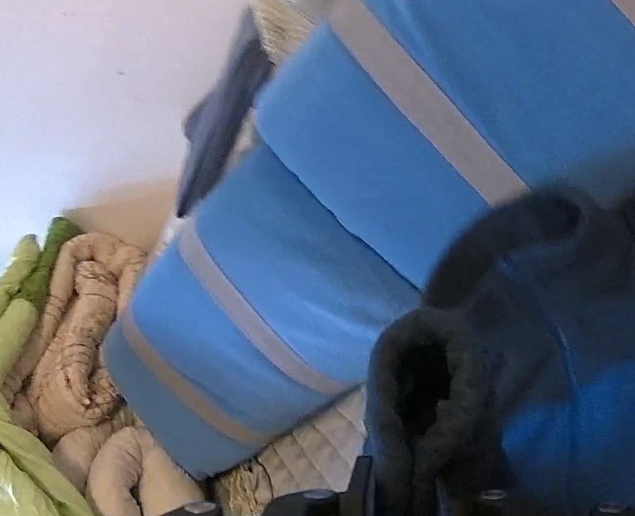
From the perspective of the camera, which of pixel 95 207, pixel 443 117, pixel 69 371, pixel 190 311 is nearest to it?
pixel 443 117

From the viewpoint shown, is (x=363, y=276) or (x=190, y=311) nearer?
(x=363, y=276)

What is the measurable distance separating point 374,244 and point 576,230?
269 mm

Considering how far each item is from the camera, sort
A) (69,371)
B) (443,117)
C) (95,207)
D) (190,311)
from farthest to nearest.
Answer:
(95,207)
(69,371)
(190,311)
(443,117)

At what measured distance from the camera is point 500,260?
479 millimetres

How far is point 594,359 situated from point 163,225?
3.277ft

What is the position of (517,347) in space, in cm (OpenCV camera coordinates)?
(18.8, 8.2, 48.1)

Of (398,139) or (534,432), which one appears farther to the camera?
(398,139)

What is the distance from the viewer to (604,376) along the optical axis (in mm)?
388

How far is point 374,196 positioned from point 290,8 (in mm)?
262

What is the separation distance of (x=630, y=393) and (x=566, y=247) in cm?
12.9

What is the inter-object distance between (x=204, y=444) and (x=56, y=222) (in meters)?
0.667

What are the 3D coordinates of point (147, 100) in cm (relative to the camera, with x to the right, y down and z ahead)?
(-32.6, -30.5, 97.1)

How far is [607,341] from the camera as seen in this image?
396 mm

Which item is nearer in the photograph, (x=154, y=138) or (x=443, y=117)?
(x=443, y=117)

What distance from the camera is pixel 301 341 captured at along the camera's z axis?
71.3 cm

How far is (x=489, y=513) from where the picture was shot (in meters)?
0.086

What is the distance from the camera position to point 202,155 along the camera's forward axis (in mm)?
768

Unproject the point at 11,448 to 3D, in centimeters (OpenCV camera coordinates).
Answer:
(-54.1, 29.7, 78.7)

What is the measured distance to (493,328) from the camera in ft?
1.601

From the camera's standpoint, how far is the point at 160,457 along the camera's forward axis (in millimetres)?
936

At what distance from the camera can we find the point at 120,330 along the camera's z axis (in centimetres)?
89.0

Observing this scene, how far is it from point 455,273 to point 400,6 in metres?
0.264
